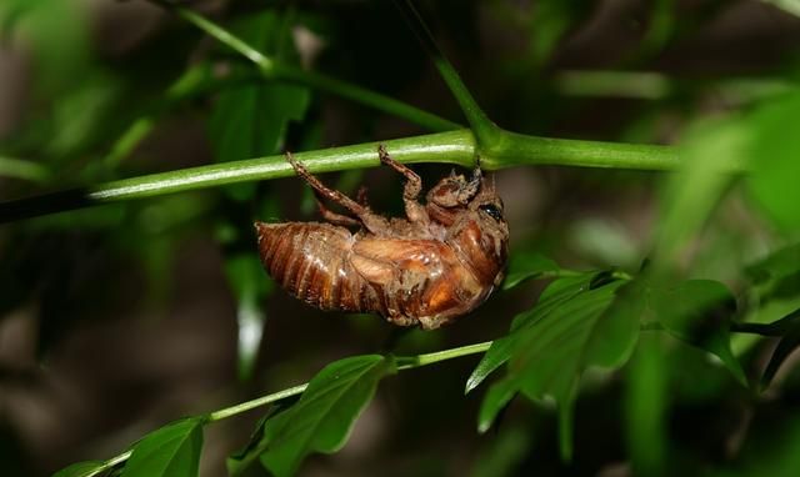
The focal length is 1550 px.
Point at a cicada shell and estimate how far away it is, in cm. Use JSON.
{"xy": [395, 251], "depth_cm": 17.8}
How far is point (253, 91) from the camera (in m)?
0.172
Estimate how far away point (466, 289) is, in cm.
17.3
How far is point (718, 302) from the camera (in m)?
0.139
